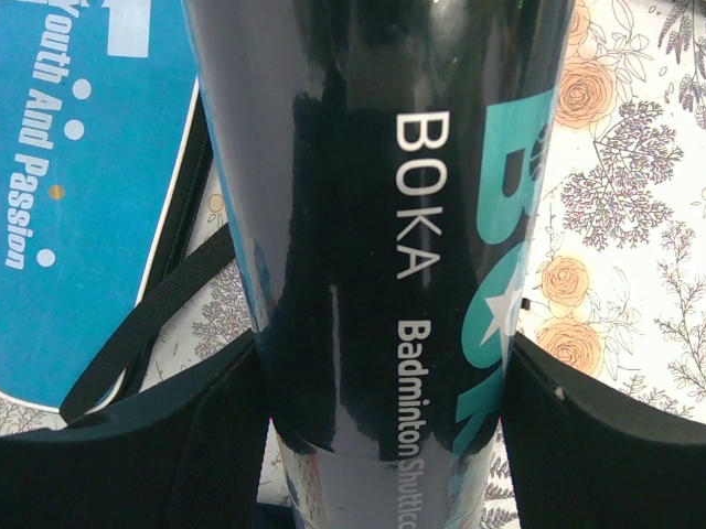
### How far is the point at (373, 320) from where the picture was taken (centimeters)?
Somewhere near 8.2 centimeters.

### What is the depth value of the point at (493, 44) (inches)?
2.4 inches.

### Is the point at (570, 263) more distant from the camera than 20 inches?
no

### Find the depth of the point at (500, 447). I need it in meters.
Roughly 0.269 meters.

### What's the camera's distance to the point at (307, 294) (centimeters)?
8.3 centimeters.

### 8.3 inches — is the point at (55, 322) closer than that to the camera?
no

